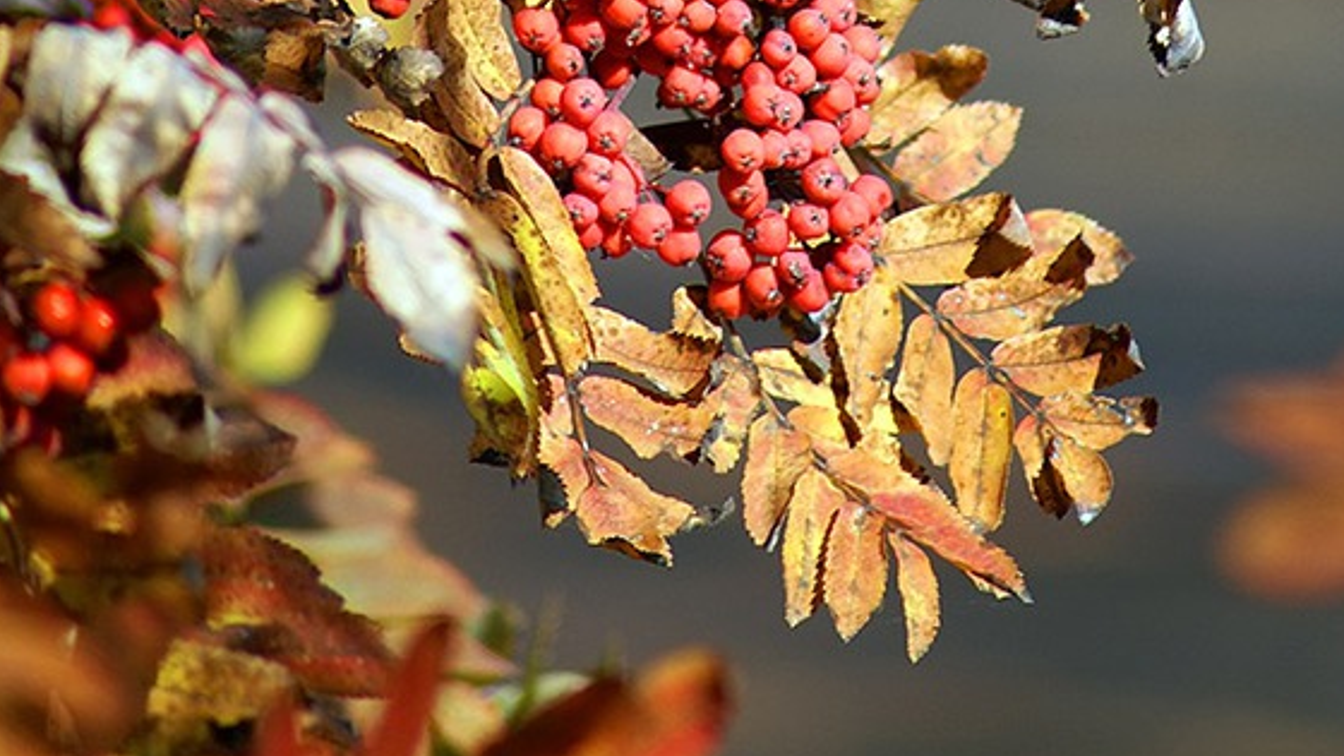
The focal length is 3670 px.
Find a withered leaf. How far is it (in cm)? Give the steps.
Location: (550, 258)
Edge pixels: (514, 147), (582, 368)
Size in the image = √((582 - 514)² + (368 - 147)²) = 231 px
Physical size ≈ 4.4 cm
Distance = focal length × physical size / size in the image = 3670 × 4.4 / 231 = 69.9 cm
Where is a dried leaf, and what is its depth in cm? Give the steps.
Location: (406, 248)
Edge pixels: (337, 152), (471, 349)
Size in the image = √((471 - 337)² + (349 - 152)²) = 238 px
Physical size ≈ 4.0 cm
Distance = focal length × physical size / size in the image = 3670 × 4.0 / 238 = 61.7 cm
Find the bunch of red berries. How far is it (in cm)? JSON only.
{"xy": [728, 82], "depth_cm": 73.7}
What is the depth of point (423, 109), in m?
0.723
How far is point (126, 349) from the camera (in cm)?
67.5
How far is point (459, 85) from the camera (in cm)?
71.8
